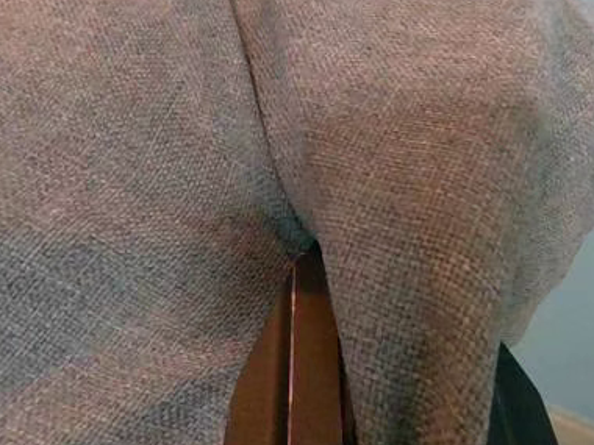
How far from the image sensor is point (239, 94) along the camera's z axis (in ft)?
0.355

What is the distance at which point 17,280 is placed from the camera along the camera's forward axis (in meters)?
0.090

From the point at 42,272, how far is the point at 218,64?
0.045m

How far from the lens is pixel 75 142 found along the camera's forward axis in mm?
98

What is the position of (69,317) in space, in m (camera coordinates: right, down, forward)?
(-0.032, 0.013, 0.092)

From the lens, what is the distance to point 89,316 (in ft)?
0.308

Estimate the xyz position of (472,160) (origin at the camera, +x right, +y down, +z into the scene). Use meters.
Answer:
(0.022, -0.008, 0.077)

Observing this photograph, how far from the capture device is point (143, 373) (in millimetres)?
94

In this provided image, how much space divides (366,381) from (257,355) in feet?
0.042

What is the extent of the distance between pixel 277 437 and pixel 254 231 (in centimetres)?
4.4

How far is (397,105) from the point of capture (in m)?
0.088

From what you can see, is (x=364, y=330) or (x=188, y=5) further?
(x=188, y=5)

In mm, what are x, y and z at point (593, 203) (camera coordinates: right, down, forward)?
(55, -4, 117)

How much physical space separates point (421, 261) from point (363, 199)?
0.48 inches

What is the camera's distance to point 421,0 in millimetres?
107

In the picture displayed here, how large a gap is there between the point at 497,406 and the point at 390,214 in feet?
0.077

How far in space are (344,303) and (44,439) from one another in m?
0.046

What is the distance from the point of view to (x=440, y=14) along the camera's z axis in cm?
10.4

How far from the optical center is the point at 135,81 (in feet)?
0.339
